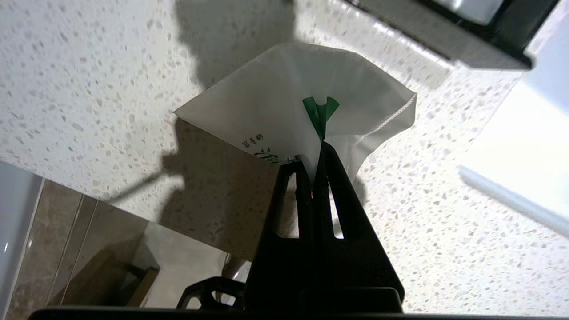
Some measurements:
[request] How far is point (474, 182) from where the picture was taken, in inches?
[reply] Roughly 8.1 in.
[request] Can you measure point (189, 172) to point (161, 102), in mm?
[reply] ~49 mm
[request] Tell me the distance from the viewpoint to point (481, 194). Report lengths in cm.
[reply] 20.9 cm, roughly.
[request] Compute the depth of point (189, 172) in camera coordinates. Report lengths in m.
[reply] The camera is 0.199 m from point (189, 172).
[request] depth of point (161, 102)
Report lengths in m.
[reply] Around 0.184 m.
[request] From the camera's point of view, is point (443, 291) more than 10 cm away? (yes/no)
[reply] Yes
